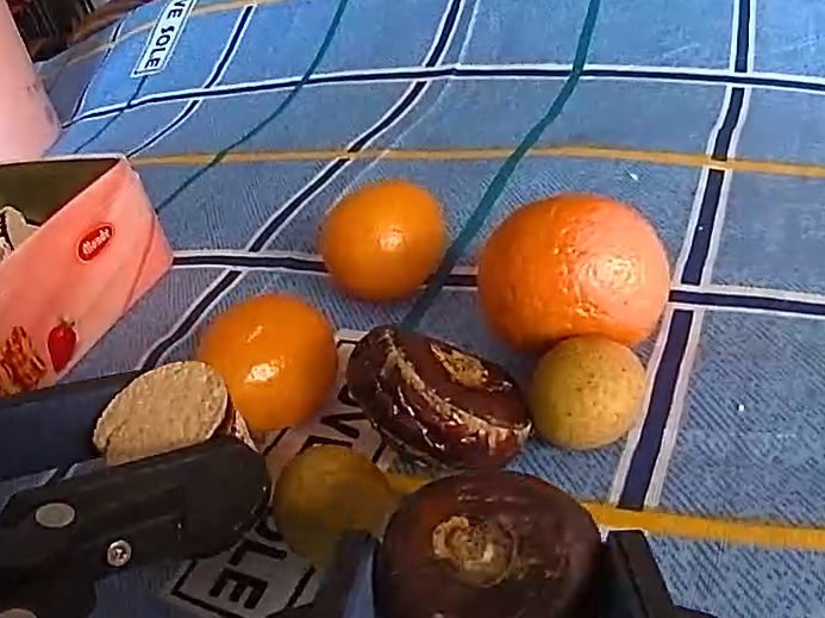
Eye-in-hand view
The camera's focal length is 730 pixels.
- Would an on-camera flash light the green-yellow fruit at pixel column 586, row 387 less strongly than the dark wrinkled fruit at pixel column 487, row 586?
= yes
- If they were exactly equal in size, which would fill more of the frame: the dark wrinkled fruit at pixel column 487, row 586 or the green-yellow fruit at pixel column 586, row 387?
= the dark wrinkled fruit
